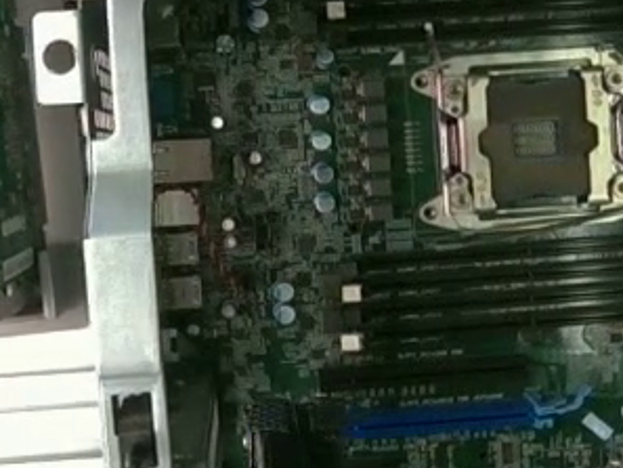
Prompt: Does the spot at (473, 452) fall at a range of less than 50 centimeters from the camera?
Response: Yes

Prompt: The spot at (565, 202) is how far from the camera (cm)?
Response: I'd estimate 36.2 centimeters.

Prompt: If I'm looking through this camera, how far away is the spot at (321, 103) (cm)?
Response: Around 34.4 centimeters.

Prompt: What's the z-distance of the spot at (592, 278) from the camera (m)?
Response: About 0.365 meters from the camera.

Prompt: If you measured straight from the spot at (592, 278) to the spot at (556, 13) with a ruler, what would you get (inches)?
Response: Looks like 4.5 inches.

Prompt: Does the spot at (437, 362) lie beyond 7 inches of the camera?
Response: Yes

